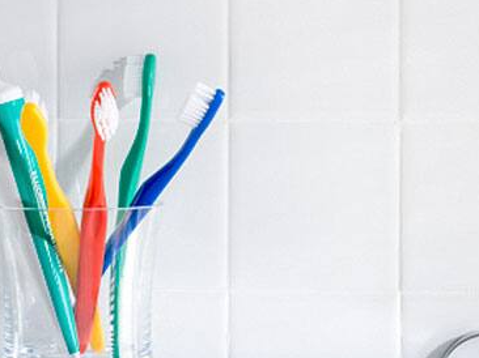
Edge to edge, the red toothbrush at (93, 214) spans 1.3 cm.
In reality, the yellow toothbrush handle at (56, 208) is 1.3 cm wide.
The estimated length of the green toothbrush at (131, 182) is 18.6 cm.
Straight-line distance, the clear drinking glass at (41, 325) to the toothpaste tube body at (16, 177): 9.0 cm.
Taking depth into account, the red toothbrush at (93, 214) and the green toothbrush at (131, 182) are 3.6 cm apart.
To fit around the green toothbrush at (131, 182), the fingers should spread 1.1 cm.
